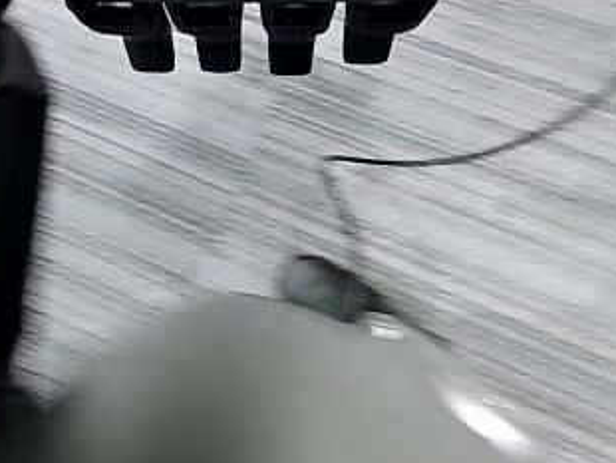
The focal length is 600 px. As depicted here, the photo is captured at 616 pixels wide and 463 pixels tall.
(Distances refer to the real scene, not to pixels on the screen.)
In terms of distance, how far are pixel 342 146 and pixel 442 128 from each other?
10.1 centimetres

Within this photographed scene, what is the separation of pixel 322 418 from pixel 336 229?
0.431m

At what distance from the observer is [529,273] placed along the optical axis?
0.601 meters

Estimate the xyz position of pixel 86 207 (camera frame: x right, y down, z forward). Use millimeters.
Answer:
(-251, -27, 653)

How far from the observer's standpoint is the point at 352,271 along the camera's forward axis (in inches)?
24.49

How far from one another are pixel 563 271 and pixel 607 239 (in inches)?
1.96

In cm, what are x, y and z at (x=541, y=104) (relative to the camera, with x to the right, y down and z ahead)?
(22.8, -12.6, 60.2)

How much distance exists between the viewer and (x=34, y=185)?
0.078 metres

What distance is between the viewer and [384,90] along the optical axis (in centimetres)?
62.1

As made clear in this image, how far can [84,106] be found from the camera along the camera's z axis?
0.657 meters

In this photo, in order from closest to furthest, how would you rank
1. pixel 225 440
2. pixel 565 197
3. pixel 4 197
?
pixel 4 197
pixel 225 440
pixel 565 197

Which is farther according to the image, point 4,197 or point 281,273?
point 281,273

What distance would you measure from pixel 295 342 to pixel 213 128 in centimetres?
44.8

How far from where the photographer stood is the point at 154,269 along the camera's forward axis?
2.111 ft

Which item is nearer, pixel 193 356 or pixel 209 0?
pixel 209 0

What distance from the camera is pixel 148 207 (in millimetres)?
645

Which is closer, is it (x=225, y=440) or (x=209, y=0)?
(x=209, y=0)

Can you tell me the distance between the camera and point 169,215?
64.3 cm

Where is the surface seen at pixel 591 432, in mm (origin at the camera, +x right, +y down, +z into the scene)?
(260, 184, 594)

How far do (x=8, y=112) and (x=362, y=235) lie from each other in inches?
22.08

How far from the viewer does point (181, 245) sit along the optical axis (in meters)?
0.640

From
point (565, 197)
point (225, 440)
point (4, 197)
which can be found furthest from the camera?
point (565, 197)

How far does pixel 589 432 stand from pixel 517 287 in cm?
14.4
